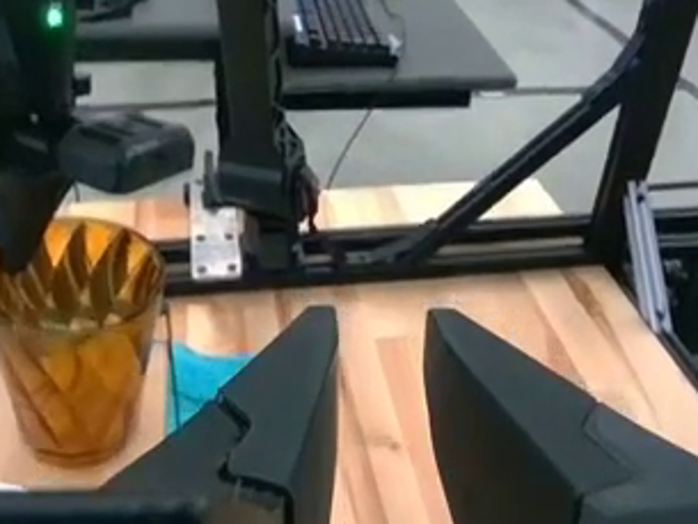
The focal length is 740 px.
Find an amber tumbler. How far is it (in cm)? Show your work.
Pixel: (58, 383)
Edges: (33, 448), (84, 220)
Span in pixels = √((84 − 33)² + (448 − 220)²) = 234 px
True span ≈ 12.5 cm
Distance = focal length × true span / span in pixels = 740 × 12.5 / 234 = 39.5 cm
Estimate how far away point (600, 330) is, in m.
0.727
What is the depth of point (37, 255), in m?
0.390
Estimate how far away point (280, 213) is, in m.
0.686
